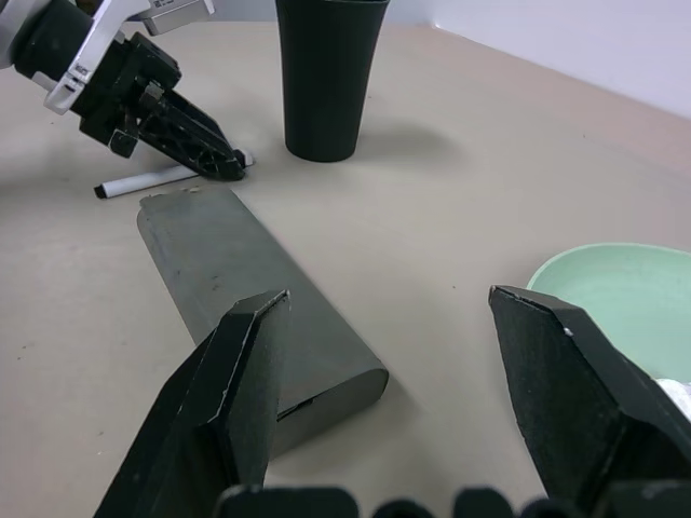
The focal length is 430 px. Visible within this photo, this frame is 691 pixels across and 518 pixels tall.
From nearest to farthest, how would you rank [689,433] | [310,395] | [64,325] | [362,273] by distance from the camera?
1. [689,433]
2. [310,395]
3. [64,325]
4. [362,273]

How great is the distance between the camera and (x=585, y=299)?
0.215 metres

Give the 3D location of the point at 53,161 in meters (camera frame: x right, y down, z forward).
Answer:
(-0.197, -0.068, 0.292)

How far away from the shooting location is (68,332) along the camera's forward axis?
18.6cm

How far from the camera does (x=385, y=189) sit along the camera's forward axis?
0.311m

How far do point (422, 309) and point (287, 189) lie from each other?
0.436 ft

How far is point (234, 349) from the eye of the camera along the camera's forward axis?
0.072 metres

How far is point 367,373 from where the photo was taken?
0.157 m

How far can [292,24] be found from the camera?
0.878ft

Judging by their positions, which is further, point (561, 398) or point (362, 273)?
point (362, 273)

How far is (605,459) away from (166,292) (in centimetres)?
19.6

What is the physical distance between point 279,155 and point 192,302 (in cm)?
18.2

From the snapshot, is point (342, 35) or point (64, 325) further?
point (342, 35)

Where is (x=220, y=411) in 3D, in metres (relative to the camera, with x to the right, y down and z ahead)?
(-0.017, 0.022, 0.062)

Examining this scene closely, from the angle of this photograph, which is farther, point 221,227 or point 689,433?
point 221,227

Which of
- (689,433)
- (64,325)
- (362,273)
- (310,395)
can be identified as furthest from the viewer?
(362,273)

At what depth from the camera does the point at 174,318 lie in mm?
200

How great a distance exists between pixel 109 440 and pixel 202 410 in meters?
0.118

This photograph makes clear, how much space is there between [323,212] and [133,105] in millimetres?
130

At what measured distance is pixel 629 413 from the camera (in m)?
0.059

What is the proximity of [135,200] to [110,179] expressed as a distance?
3.1 cm

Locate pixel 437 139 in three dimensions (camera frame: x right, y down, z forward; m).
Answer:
(0.090, -0.110, 0.389)

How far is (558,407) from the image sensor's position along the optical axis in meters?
0.072
